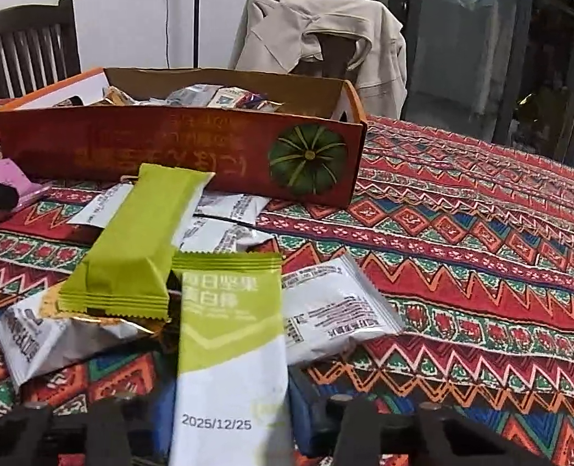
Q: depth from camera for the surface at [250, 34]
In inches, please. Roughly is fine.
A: 44 in
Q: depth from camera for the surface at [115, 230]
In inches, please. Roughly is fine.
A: 8 in
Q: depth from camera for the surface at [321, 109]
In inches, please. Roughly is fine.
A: 19 in
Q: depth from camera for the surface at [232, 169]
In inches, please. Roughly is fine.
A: 12 in
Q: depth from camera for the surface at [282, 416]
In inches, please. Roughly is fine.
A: 4 in
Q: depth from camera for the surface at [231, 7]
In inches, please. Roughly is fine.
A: 62 in
